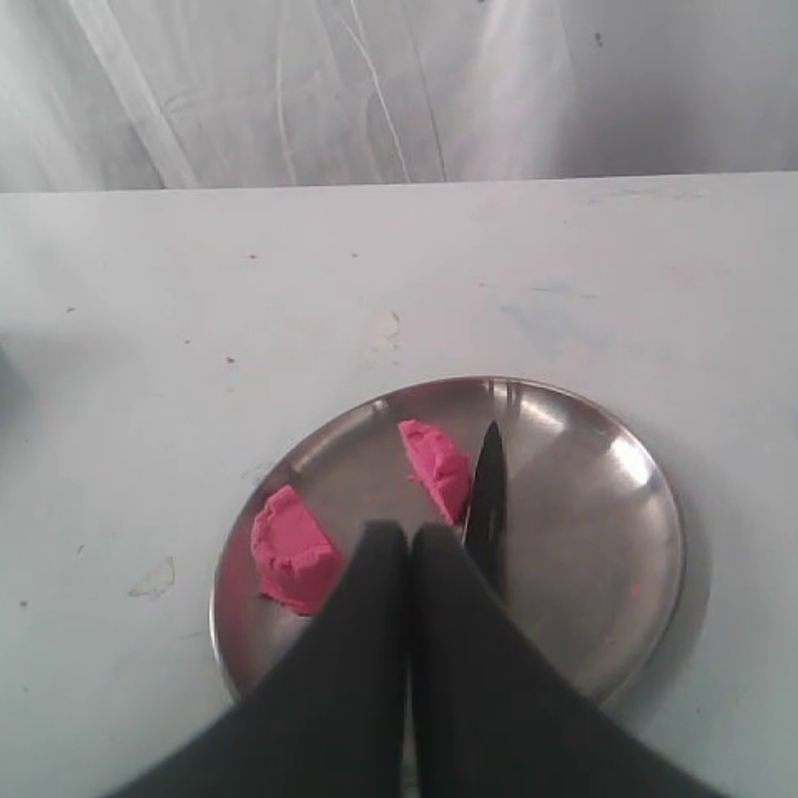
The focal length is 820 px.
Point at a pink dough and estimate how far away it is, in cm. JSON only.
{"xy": [298, 561], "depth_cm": 45.3}
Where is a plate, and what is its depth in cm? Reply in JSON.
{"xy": [594, 539], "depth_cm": 42.0}
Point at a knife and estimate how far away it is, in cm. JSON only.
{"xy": [482, 536], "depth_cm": 44.0}
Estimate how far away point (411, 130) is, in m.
0.828
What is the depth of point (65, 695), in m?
0.452
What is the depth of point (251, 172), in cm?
96.8
